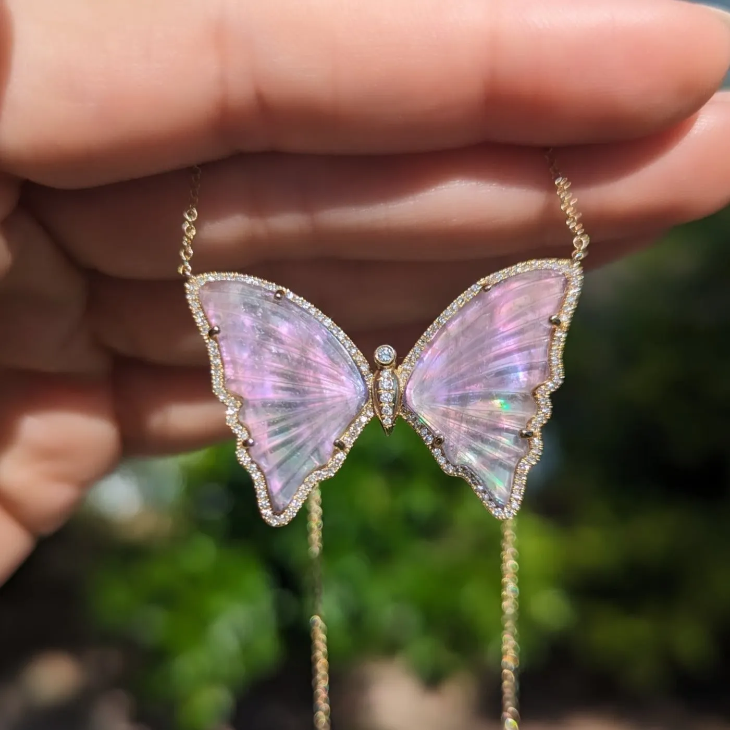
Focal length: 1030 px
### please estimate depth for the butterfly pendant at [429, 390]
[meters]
The distance between the lens and the butterfly pendant at [429, 390] is 0.093 m.

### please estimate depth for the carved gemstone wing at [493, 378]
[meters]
The distance between the lens and the carved gemstone wing at [493, 378] is 0.092 m.

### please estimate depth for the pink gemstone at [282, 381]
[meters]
The distance between the lens and the pink gemstone at [282, 381] is 0.093 m.

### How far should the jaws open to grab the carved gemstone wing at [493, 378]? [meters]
For the carved gemstone wing at [493, 378], the width is 0.012 m.

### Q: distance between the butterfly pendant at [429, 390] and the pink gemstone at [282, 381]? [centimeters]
The distance from the butterfly pendant at [429, 390] to the pink gemstone at [282, 381] is 1.3 cm.

